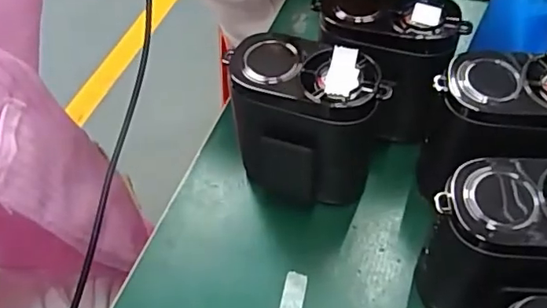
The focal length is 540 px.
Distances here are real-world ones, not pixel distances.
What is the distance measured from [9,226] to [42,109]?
0.084 m

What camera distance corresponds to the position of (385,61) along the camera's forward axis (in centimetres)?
24.6

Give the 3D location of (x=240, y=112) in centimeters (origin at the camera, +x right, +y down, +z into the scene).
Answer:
(-1.4, -1.9, 23.8)

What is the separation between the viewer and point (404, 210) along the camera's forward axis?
285 mm

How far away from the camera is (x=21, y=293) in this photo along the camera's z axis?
1.049 feet

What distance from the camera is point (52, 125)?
275mm

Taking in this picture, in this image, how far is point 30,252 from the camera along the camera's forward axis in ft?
1.091

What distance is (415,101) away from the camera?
0.883 ft

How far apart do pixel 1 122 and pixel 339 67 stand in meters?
0.143

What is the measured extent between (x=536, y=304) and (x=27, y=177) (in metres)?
0.216

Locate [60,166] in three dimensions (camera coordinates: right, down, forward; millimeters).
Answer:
(-108, 5, 288)

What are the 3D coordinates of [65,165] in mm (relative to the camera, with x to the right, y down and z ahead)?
(-109, 5, 295)

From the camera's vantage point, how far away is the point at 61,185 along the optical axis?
0.952ft

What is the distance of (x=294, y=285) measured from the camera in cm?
26.4

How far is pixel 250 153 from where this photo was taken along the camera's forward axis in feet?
0.856

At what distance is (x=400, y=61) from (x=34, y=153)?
17.5 cm

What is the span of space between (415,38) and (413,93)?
0.031 metres
